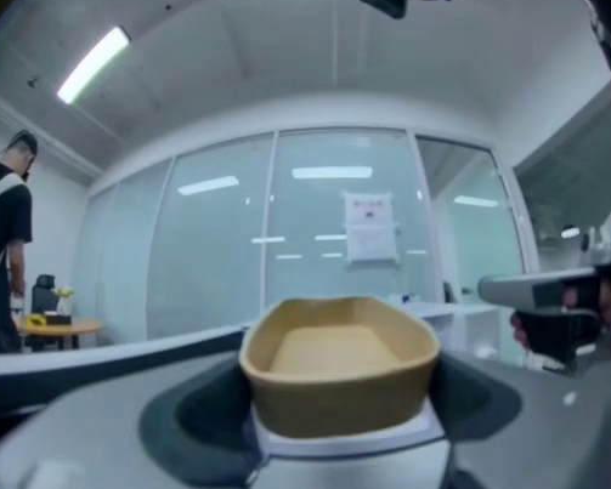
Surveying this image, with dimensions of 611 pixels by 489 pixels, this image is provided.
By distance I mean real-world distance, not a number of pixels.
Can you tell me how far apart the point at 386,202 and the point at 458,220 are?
47.87 inches

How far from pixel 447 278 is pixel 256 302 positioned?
191.1cm

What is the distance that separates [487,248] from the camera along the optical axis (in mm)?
1208

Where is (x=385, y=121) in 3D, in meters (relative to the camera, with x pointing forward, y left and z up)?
(1.328, -0.634, 1.069)

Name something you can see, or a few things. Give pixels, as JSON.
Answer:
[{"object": "tan container", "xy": [338, 365]}]

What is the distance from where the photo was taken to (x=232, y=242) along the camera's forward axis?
3.976 feet

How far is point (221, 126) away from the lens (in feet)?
5.229

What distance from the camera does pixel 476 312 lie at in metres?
0.183

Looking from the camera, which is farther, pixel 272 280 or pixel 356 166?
pixel 356 166

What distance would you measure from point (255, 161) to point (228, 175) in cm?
22.8

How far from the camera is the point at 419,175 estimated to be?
1.125 meters

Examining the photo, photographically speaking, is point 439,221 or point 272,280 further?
point 439,221

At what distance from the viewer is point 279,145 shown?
1381mm

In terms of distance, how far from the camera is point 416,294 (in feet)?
3.061

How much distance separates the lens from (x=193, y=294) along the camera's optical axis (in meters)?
1.166

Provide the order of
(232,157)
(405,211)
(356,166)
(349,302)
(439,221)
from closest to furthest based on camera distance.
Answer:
(349,302)
(405,211)
(356,166)
(232,157)
(439,221)

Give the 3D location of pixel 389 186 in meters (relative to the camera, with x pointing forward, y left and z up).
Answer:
(1.146, -0.557, 0.412)

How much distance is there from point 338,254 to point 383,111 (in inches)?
54.49
